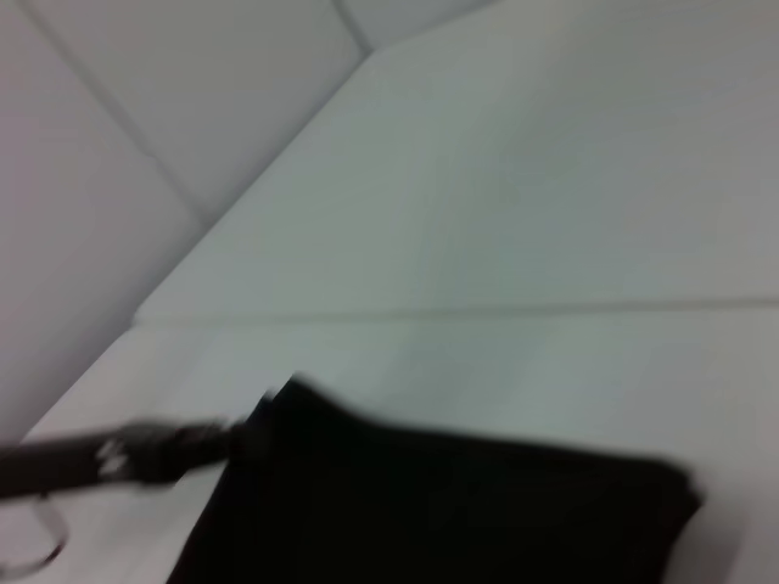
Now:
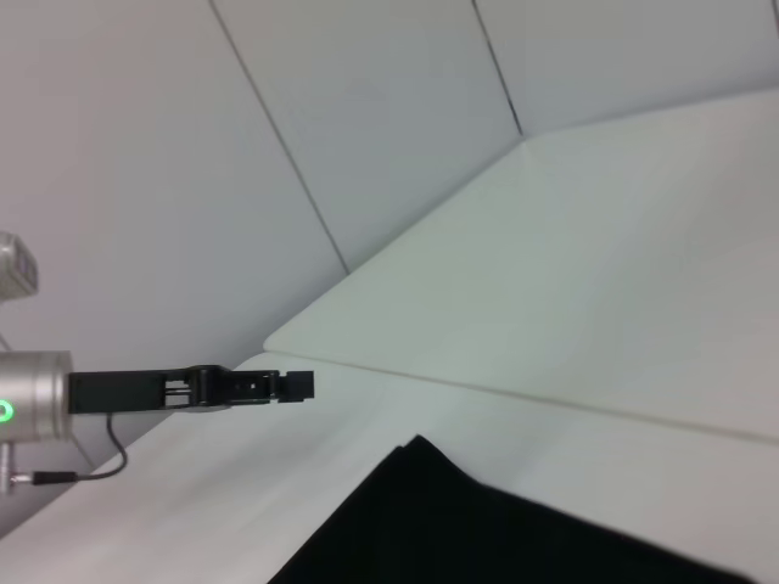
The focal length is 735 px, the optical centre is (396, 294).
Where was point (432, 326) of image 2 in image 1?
[301, 268]
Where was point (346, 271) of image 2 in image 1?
[207, 226]
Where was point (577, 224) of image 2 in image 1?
[432, 134]
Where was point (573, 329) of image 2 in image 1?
[441, 243]
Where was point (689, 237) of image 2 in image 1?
[540, 127]
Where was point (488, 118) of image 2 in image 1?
[327, 39]
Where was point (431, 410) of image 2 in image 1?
[310, 356]
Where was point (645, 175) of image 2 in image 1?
[491, 72]
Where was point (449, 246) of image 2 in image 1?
[309, 181]
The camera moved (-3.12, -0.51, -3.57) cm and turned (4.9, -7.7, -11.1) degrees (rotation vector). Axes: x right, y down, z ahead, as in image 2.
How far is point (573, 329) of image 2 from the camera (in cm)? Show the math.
Same point in image 1: (441, 243)
Lens distortion: small
With the camera's turn undone = (441, 243) rotated by (-4.9, 7.7, 11.1) degrees = (544, 325)
Parallax in x = 544 - 573 = -29 px
Pixels from centre = 544 - 396 = 148 px
Depth = (focal length * move right - pixels from centre * move ahead) / parallax = (735 * (-3.12) - 148 * (-3.57)) / (-29) = (-2293.2 - (-528.36)) / (-29) = -1764.84 / (-29) = 60.9 cm
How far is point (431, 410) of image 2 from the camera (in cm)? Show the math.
Same point in image 1: (310, 356)
Lens distortion: small
With the camera's turn undone = (310, 356) rotated by (-4.9, 7.7, 11.1) degrees = (392, 411)
Parallax in x = 392 - 431 = -39 px
Pixels from centre = 392 - 396 = -4 px
Depth = (focal length * move right - pixels from centre * move ahead) / parallax = (735 * (-3.12) - (-4) * (-3.57)) / (-39) = (-2293.2 - 14.28) / (-39) = -2307.48 / (-39) = 59.2 cm
